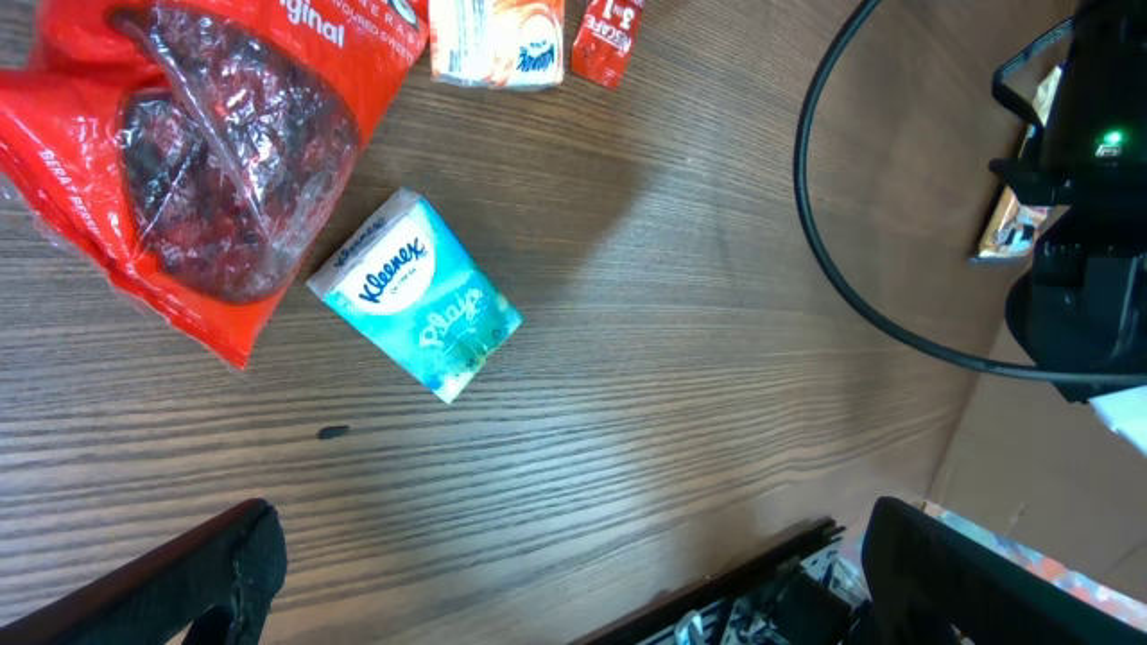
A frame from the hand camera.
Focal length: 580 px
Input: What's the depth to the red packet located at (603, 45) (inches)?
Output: 10.2
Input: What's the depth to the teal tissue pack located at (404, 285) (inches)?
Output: 8.3
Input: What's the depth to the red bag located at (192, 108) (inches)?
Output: 5.4
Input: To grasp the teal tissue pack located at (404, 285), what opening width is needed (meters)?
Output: 0.048
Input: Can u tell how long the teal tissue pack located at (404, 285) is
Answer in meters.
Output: 0.072
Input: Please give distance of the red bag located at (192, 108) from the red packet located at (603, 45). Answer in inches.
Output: 7.0
